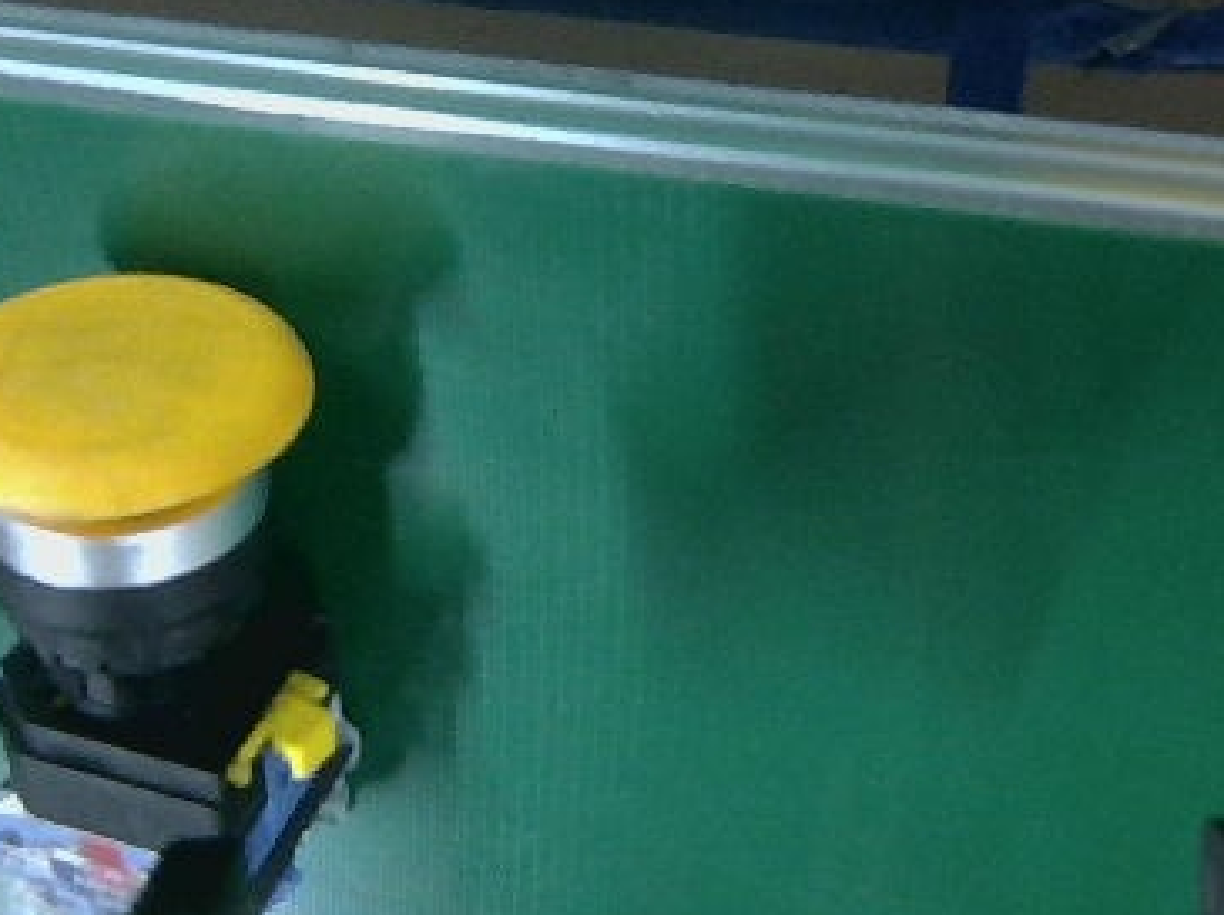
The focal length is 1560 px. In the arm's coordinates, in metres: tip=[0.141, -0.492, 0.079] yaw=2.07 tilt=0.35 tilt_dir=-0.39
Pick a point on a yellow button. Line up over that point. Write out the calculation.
Yellow button: at (98, 403)
Going straight down, the gripper lands at: (751, 751)
Offset right in the picture ≈ -0.062 m
Offset up in the picture ≈ 0.047 m
Picture right, in the arm's axes = (cos(yaw), sin(yaw)) = (cos(2.07), sin(2.07)) = (-0.479, 0.878)
Picture up, in the arm's axes = (-sin(yaw), cos(yaw)) = (-0.878, -0.479)
Move = offset right × picture right + offset up × picture up = -0.062 × (-0.479, 0.878) + 0.047 × (-0.878, -0.479) = (-0.012, -0.077) m
New position = tip + move = (0.141, -0.492) + (-0.012, -0.077) = (0.129, -0.569) m
Length of the move = √((-0.012)² + (-0.077)²) = 0.078 m
Lined up already (within 0.02 m)? 0.078 ≥ 0.02, so no
